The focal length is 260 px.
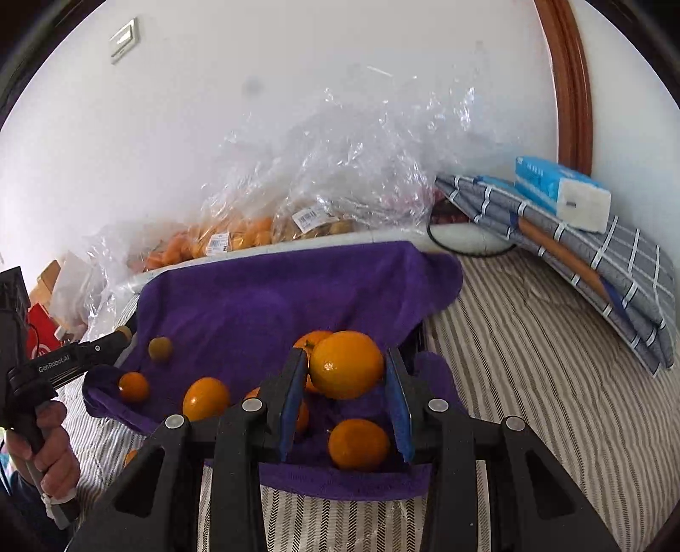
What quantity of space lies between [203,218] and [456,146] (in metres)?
0.411

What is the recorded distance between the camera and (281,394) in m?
0.083

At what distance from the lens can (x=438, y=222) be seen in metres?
0.276

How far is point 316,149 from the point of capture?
333 millimetres

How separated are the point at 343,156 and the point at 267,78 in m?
0.193

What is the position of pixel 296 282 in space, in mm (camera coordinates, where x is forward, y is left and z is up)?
(269, 51, 6)

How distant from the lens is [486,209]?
234mm

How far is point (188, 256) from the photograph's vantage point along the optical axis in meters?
0.400

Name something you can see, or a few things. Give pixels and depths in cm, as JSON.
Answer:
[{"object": "purple towel", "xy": [272, 305], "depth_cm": 25.1}, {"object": "small greenish fruit", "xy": [160, 348], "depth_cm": 21.0}]

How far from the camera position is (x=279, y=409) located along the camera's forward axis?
0.076 m

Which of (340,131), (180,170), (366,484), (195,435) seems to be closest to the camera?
(195,435)

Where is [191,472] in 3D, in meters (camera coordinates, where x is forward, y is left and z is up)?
(0.052, 0.044, -0.053)

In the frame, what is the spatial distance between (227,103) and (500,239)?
0.443 m

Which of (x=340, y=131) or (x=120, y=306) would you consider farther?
(x=120, y=306)

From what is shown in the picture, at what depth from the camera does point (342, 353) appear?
10.8 centimetres

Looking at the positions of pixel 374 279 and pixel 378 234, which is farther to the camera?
pixel 378 234

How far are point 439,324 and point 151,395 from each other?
0.275m

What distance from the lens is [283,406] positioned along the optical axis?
7.7cm
